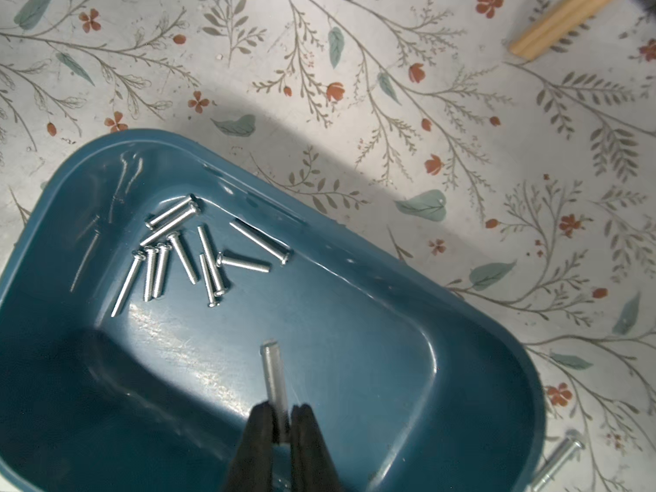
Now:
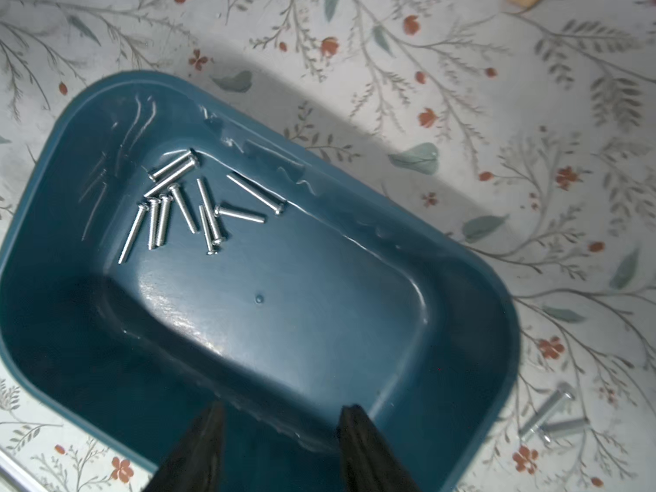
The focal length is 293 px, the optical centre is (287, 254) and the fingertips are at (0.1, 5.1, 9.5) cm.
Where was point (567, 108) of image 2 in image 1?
[568, 158]
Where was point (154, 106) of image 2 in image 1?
[154, 158]
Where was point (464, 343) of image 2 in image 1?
[477, 398]
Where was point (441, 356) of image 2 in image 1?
[453, 407]
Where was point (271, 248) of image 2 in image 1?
[277, 298]
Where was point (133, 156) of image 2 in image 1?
[129, 202]
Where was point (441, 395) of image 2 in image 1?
[457, 454]
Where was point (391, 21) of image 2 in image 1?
[396, 68]
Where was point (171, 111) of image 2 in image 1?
[170, 163]
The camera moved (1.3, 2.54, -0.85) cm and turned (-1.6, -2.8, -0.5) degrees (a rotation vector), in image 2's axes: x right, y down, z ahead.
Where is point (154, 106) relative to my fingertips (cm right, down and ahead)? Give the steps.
Match in image 1: (154, 158)
Lens distortion: small, but non-square pixels can throw off triangulation
Depth ≈ 15.5 cm
Right of the camera ≈ -7.0 cm
Down from the camera ≈ -7.3 cm
Offset = (right, down, depth) - fingertips = (-7.0, -7.3, 15.5) - (0.1, 5.1, 9.5) = (-7.1, -12.4, 6.0) cm
Between the fingers? no
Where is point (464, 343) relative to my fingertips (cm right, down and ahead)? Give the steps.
Match in image 1: (477, 398)
Lens distortion: small
Without the rotation = (477, 398) rotated by (1.6, 2.8, 0.5) degrees = (494, 394)
Parallax in y = 394 - 343 = 51 px
Pixels from centre = 394 - 254 = 140 px
Depth = (focal length * move down - pixels from centre * move ahead) / parallax = (293 * 2.54 - 140 * (-0.85)) / 51 = (744.22 - (-119)) / 51 = 863.22 / 51 = 16.9 cm
Right of the camera ≈ 10.2 cm
Down from the camera ≈ 4.8 cm
Offset = (right, down, depth) - fingertips = (10.2, 4.8, 16.9) - (0.1, 5.1, 9.5) = (10.1, -0.3, 7.4) cm
Between the fingers? no
